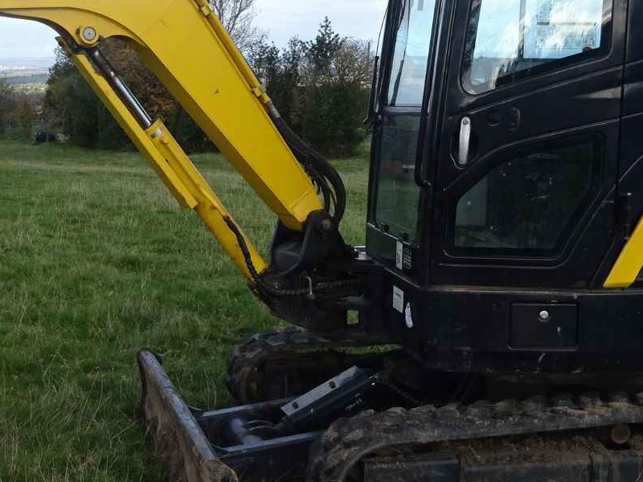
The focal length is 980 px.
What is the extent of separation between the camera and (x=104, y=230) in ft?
41.5

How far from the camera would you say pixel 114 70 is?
4.86 m

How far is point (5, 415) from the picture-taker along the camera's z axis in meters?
5.84

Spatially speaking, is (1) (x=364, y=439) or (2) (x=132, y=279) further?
(2) (x=132, y=279)

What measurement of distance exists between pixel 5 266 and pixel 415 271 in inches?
259

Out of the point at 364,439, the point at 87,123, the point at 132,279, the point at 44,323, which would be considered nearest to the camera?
the point at 364,439

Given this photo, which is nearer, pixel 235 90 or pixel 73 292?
pixel 235 90

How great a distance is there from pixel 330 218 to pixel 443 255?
840 mm

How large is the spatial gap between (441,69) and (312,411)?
1.88 m

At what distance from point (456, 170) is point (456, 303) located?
604 millimetres

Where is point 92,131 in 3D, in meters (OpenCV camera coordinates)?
(-10.93, -5.25, 45.84)

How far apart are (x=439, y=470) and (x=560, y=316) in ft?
2.93

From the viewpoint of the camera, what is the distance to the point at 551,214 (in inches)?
183

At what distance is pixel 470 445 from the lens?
14.9 ft

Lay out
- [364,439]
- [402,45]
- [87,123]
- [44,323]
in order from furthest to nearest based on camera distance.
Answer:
[87,123]
[44,323]
[402,45]
[364,439]

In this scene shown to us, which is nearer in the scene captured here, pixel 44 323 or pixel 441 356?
pixel 441 356

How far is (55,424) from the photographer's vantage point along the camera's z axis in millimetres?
5696

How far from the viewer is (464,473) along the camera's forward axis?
447cm

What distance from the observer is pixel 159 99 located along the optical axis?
3592cm

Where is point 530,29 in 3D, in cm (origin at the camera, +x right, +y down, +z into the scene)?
(91, -94, 452)

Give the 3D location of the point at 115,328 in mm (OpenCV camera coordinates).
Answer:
(-1710, 724, 7953)

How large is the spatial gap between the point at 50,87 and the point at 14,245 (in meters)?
42.7

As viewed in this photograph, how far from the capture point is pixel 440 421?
4479mm
